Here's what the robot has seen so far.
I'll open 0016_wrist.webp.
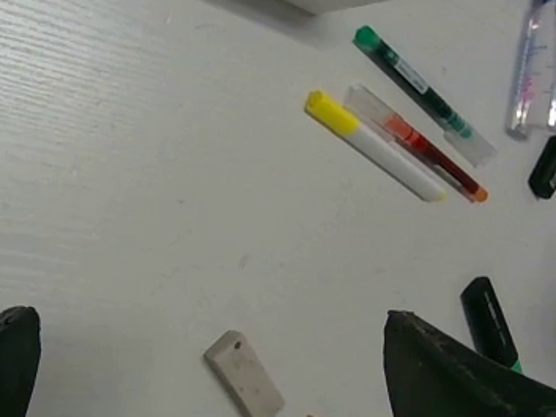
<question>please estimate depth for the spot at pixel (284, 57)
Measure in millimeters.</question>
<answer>Around 325 millimeters</answer>
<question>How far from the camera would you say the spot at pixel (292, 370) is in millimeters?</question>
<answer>Around 347 millimeters</answer>
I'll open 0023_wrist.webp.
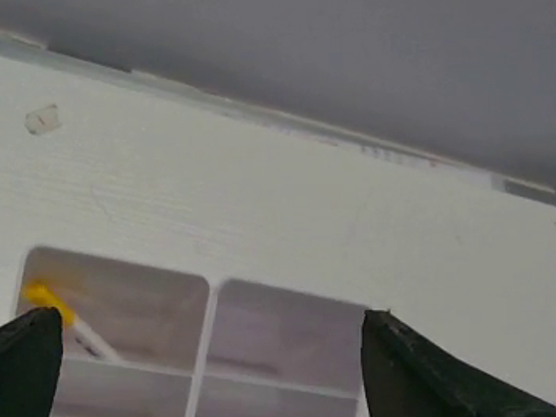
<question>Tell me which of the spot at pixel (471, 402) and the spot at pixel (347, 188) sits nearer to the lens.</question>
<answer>The spot at pixel (471, 402)</answer>
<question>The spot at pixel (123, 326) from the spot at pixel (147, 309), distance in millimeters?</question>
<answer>Around 31 millimeters</answer>
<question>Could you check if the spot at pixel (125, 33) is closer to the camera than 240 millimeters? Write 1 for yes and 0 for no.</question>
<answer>0</answer>
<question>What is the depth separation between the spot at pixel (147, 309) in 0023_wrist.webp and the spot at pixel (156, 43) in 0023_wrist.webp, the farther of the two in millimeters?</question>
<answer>Around 182 millimeters</answer>
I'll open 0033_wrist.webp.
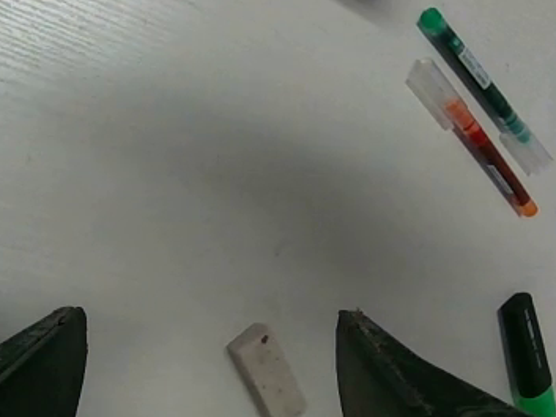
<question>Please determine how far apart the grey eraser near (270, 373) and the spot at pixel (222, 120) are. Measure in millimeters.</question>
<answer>Around 119 millimeters</answer>
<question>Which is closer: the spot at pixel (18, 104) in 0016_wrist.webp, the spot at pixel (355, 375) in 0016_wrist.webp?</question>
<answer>The spot at pixel (18, 104) in 0016_wrist.webp</answer>
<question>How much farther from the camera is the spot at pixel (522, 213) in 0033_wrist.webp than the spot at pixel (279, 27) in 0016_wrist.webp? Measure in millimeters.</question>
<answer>83 millimeters</answer>
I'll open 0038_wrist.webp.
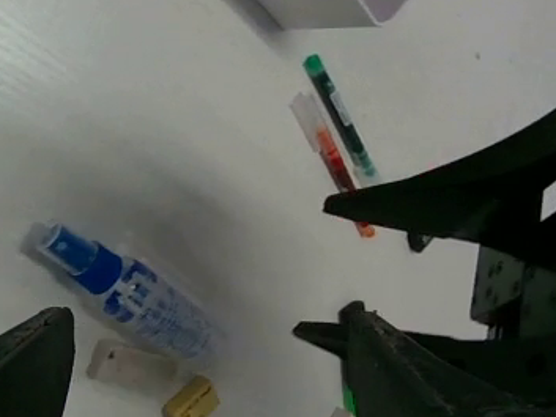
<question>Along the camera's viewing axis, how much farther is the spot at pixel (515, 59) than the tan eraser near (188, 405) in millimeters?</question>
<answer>Around 298 millimeters</answer>
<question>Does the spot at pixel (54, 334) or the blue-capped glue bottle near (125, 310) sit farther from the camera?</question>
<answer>The blue-capped glue bottle near (125, 310)</answer>
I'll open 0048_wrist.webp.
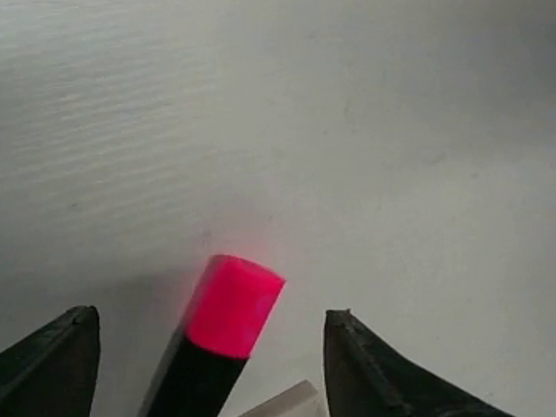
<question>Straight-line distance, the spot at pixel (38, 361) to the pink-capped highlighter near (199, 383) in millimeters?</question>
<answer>Around 123 millimeters</answer>
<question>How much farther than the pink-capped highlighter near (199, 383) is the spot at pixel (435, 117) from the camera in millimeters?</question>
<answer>Around 34 millimeters</answer>
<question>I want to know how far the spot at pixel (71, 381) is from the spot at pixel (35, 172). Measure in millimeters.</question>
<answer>Around 82 millimeters</answer>
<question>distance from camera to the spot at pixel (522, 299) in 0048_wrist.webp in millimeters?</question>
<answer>Around 319 millimeters</answer>
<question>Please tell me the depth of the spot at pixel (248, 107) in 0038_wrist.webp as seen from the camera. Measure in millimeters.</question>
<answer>Around 388 millimeters</answer>
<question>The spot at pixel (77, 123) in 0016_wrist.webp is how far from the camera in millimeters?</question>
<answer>Around 259 millimeters</answer>
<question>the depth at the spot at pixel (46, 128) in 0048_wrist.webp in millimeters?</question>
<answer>Around 179 millimeters</answer>
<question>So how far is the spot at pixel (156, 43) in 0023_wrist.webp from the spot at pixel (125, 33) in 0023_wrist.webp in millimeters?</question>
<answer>Around 28 millimeters</answer>
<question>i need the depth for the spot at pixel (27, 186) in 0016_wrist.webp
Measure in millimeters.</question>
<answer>Around 248 millimeters</answer>
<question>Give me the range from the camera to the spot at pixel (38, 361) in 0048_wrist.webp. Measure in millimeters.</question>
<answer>Around 101 millimeters</answer>
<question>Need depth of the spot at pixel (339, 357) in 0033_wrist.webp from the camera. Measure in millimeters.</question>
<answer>Around 144 millimeters</answer>
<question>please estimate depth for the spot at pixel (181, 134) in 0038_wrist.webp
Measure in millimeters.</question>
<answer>Around 351 millimeters</answer>
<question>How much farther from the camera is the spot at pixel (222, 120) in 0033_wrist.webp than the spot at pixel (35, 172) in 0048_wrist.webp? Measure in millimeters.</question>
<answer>86 millimeters</answer>
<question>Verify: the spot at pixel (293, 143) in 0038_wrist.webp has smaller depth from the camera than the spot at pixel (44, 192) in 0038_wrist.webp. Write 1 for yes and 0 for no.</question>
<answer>0</answer>
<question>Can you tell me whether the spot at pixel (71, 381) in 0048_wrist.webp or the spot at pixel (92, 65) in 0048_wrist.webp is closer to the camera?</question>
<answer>The spot at pixel (71, 381) in 0048_wrist.webp</answer>
